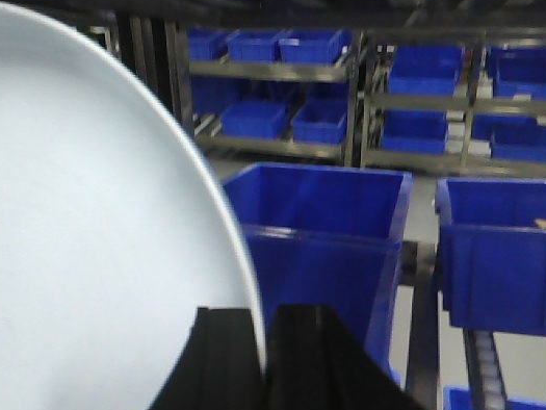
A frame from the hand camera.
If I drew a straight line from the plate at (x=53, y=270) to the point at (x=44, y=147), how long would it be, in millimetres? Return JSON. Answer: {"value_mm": 37}
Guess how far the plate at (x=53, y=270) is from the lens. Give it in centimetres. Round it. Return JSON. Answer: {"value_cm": 15}
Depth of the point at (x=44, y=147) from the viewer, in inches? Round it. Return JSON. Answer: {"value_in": 6}
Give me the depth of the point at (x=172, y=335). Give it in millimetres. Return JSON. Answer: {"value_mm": 142}
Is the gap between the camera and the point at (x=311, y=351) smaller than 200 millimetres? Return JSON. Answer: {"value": true}
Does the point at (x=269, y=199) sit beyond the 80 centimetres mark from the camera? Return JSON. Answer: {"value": true}
